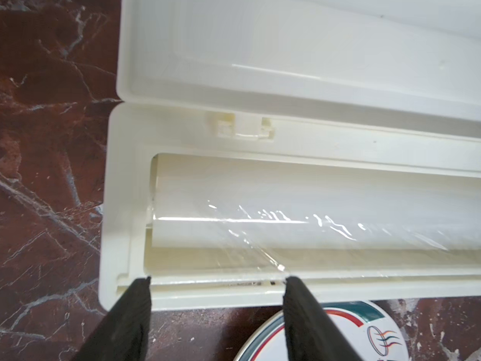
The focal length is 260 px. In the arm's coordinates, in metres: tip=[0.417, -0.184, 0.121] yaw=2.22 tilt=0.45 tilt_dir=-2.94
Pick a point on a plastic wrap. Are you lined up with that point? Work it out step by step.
Plastic wrap: pixel (246, 219)
Where the gripper would land: (200, 246)
Offset right in the picture ≈ 0.024 m
Offset up in the picture ≈ 0.012 m
Picture right, in the arm's axes = (cos(yaw), sin(yaw)) = (cos(2.22), sin(2.22)) = (-0.605, 0.797)
Picture up, in the arm's axes = (-sin(yaw), cos(yaw)) = (-0.797, -0.605)
Move = offset right × picture right + offset up × picture up = 0.024 × (-0.605, 0.797) + 0.012 × (-0.797, -0.605) = (-0.024, 0.012) m
Goal = tip + move = (0.417, -0.184) + (-0.024, 0.012) = (0.393, -0.172) m
Length of the move = √((-0.024)² + 0.012²) = 0.027 m
Lined up (within 0.02 m)? 0.027 ≥ 0.02, so no
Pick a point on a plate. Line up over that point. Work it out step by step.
Plate: pixel (364, 323)
Where the gripper would land: (200, 246)
Offset right in the picture ≈ 0.158 m
Offset up in the picture ≈ -0.108 m
Picture right, in the arm's axes = (cos(yaw), sin(yaw)) = (cos(2.22), sin(2.22)) = (-0.605, 0.797)
Picture up, in the arm's axes = (-sin(yaw), cos(yaw)) = (-0.797, -0.605)
Move = offset right × picture right + offset up × picture up = 0.158 × (-0.605, 0.797) + (-0.108) × (-0.797, -0.605) = (-0.010, 0.191) m
Goal = tip + move = (0.417, -0.184) + (-0.010, 0.191) = (0.407, 0.007) m
Length of the move = √((-0.010)² + 0.191²) = 0.191 m
Lined up before the move (within 0.02 m)? 0.191 ≥ 0.02, so no
